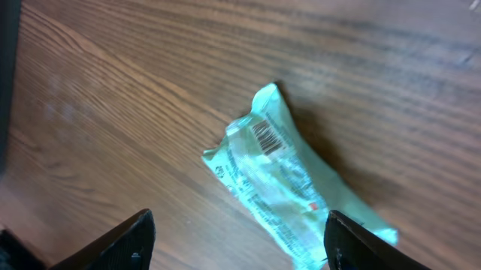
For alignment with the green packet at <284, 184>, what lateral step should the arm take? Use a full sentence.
To line the gripper up with the green packet at <284, 184>, it needs to move 2.9 centimeters right.
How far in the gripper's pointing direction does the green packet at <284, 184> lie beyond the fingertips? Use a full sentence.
Only counting the approach direction, the green packet at <284, 184> is forward of the fingertip plane by 5.8 centimeters.
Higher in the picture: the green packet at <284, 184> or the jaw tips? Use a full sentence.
In the picture, the green packet at <284, 184> appears higher than the jaw tips.
